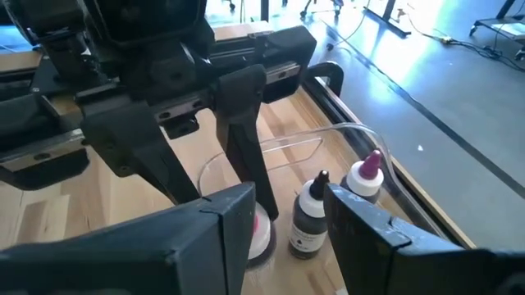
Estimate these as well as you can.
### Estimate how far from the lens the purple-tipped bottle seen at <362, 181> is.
0.220 m

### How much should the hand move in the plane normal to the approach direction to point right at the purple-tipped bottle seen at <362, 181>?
0.067 m right, 0.047 m down

